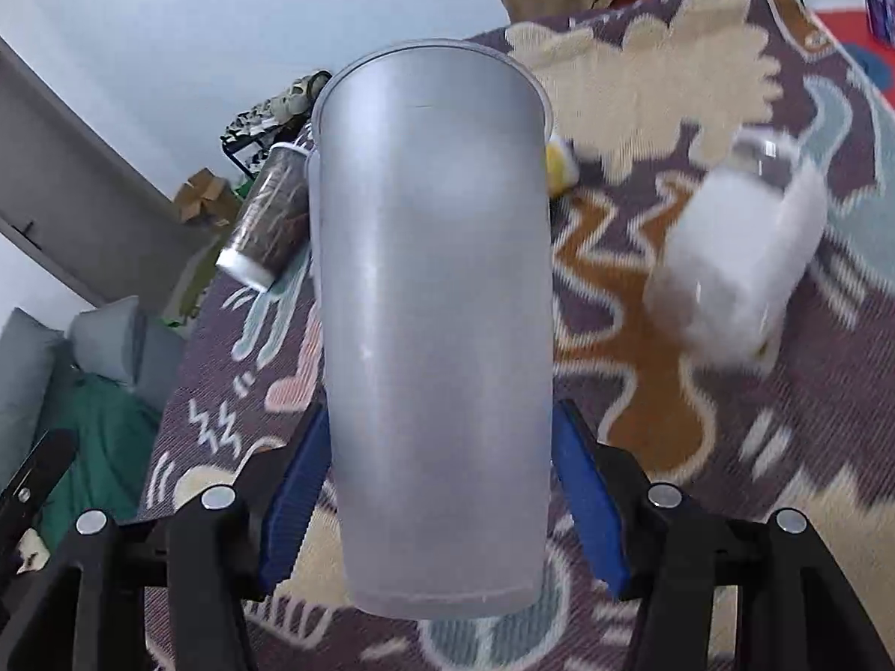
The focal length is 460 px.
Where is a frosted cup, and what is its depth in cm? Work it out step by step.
Position in the image: (428, 175)
Opposite edges: (323, 330), (552, 328)
Size in pixels = √((552 - 323)² + (330 - 328)²) = 229 px
Physical size ≈ 5.9 cm
Depth = focal length · physical size / size in pixels = 460 · 5.9 / 229 = 11.9 cm
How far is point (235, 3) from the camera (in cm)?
152.8
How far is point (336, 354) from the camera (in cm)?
11.5
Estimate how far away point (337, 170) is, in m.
0.121
